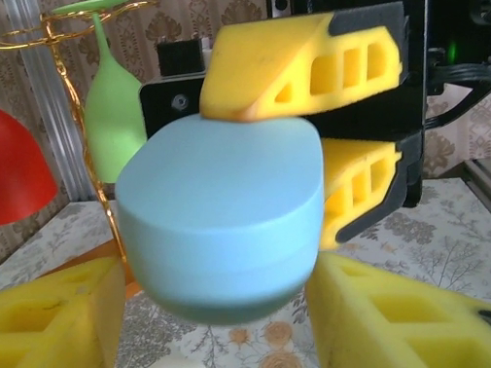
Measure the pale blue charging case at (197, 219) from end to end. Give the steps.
Actual span ≈ 3.6 cm
Endpoints: (118, 219), (322, 219)
Span in pixels = 322 − 118 = 204 px
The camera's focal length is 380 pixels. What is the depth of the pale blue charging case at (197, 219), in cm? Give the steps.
Distance = focal length × actual span / span in pixels = 380 × 3.6 / 204 = 6.7 cm
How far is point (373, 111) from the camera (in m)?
0.145
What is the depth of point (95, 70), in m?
0.730
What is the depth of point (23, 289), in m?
0.071
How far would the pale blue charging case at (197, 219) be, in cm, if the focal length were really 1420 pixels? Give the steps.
Distance = focal length × actual span / span in pixels = 1420 × 3.6 / 204 = 25.1 cm
